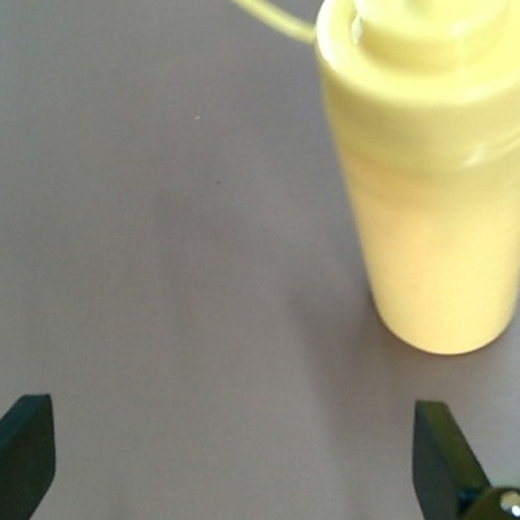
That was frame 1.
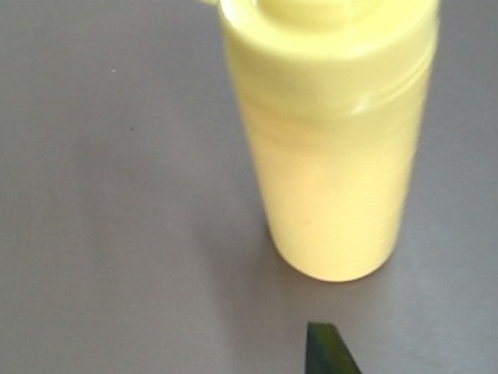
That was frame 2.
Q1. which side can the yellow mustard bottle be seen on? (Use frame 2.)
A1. right

